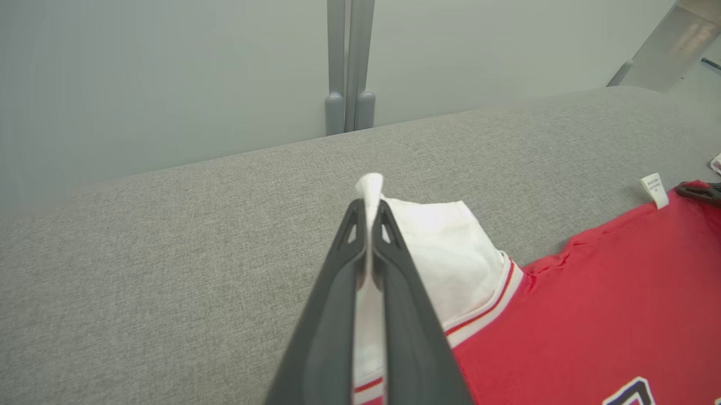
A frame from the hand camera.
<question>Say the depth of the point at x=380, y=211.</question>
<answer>3.8in</answer>
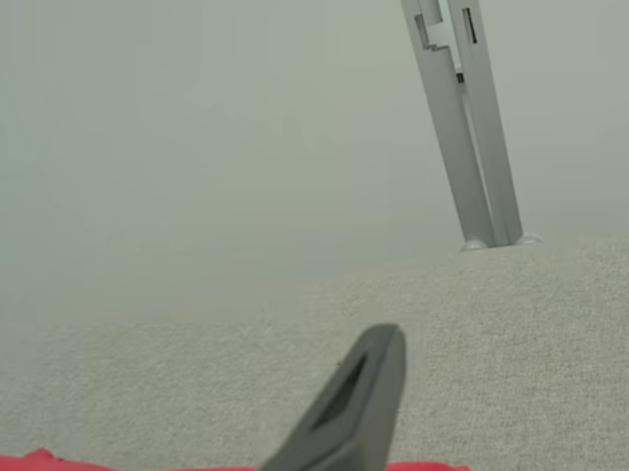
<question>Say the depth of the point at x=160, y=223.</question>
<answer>37.7in</answer>
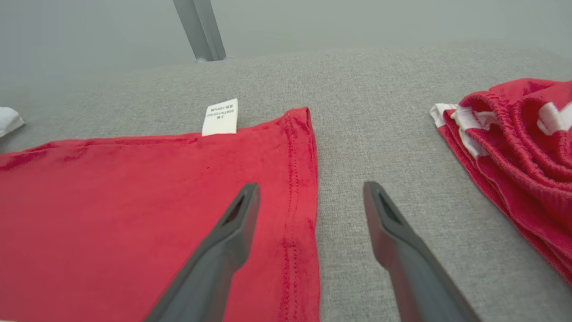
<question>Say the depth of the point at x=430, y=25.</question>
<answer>22.0in</answer>
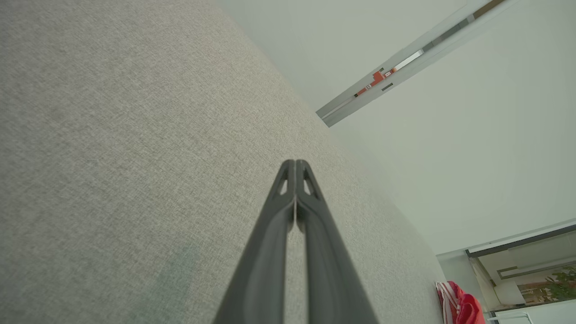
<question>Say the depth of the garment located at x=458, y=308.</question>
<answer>16.0in</answer>
